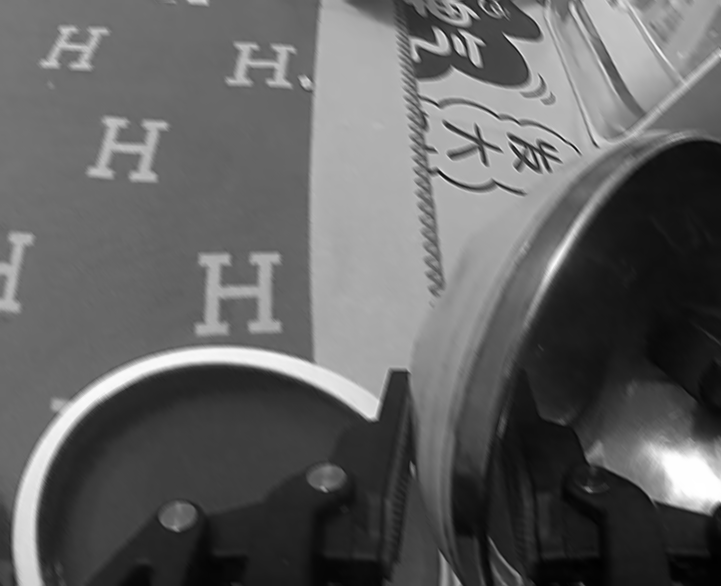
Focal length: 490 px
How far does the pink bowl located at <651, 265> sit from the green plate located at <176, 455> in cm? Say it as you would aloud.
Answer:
nineteen centimetres
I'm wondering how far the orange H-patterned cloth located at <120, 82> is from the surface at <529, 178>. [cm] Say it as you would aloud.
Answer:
thirty-one centimetres
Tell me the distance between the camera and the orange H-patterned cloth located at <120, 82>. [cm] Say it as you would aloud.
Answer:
twenty-eight centimetres
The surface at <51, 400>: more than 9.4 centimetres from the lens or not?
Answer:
yes
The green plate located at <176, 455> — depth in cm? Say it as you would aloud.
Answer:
nineteen centimetres
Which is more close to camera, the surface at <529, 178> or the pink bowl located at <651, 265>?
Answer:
the pink bowl located at <651, 265>
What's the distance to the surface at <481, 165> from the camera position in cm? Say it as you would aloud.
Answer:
thirty-four centimetres
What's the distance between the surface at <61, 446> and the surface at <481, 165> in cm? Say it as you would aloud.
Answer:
thirty-two centimetres
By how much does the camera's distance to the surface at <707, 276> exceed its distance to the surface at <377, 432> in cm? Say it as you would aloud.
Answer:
three centimetres
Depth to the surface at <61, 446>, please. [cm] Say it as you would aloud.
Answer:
sixteen centimetres
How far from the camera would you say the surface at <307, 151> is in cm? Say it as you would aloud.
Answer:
thirty centimetres
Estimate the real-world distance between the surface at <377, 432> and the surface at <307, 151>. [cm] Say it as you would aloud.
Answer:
twenty-four centimetres
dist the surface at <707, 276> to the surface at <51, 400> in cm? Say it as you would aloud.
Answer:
twenty-eight centimetres
